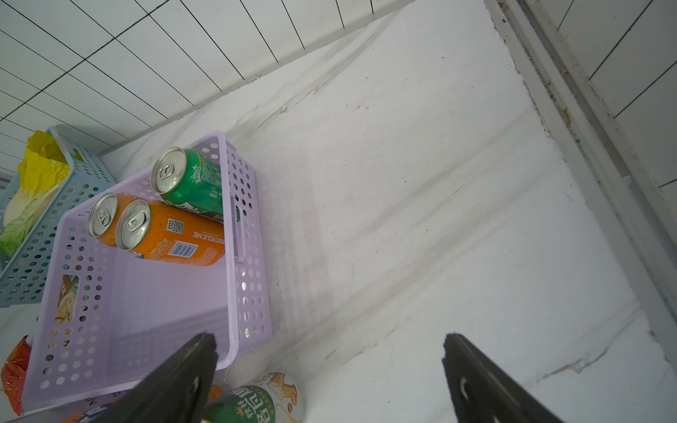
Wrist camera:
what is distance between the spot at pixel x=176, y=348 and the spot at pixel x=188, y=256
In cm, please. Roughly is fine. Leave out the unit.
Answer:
14
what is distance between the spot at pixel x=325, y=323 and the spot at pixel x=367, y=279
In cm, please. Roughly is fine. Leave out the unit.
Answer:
7
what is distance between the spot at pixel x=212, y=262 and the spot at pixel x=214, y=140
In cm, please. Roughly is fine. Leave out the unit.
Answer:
16
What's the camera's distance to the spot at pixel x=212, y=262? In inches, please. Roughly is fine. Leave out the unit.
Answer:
13
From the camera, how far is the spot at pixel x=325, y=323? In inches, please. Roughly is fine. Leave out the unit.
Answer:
11
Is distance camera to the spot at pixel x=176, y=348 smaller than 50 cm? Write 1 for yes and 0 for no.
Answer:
1
